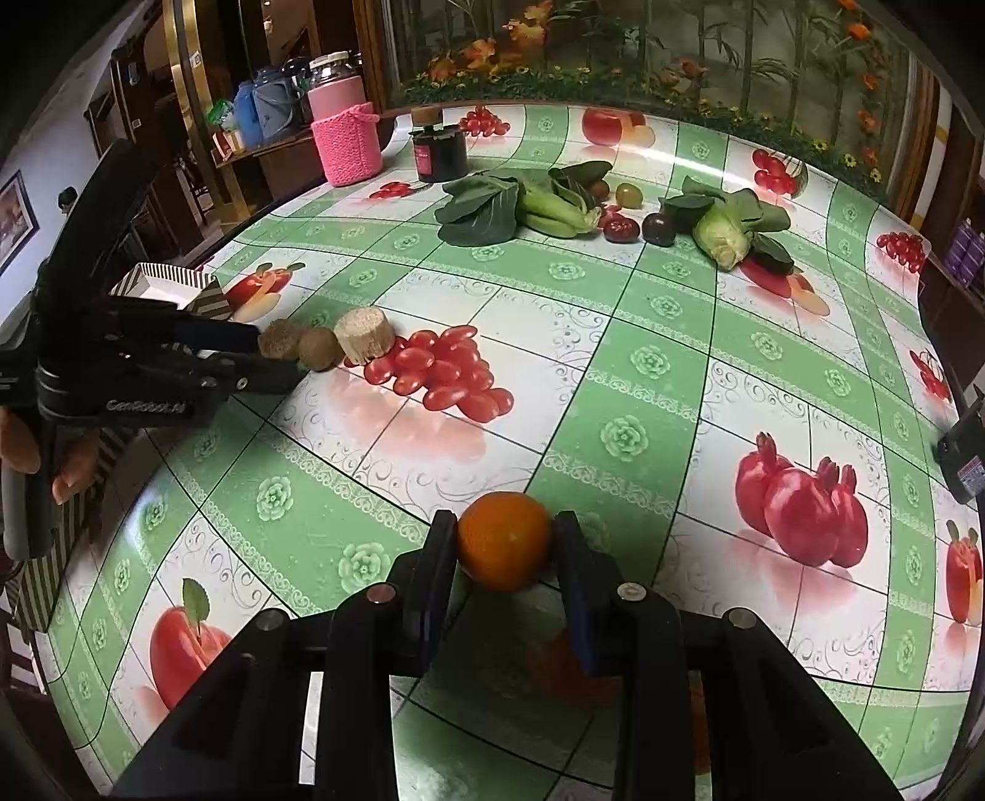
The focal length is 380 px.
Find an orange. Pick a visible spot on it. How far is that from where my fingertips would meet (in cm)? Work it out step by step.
Where the fingertips would meet: pixel (505, 528), depth ≈ 12.9 cm
Orange: pixel (503, 540), depth ≈ 10.5 cm
Ahead = object depth − fingertip depth = 10.5 − 12.9 = -2.4 cm
Right of the fingertips ≈ -0.1 cm
Down from the fingertips ≈ -0.4 cm
Distance = √(ahead² + right² + down²) = √((-2.4)² + (-0.1)² + (-0.4)²) = 2.4 cm
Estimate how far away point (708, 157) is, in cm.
30.3
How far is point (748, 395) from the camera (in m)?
0.167
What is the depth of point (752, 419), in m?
0.158
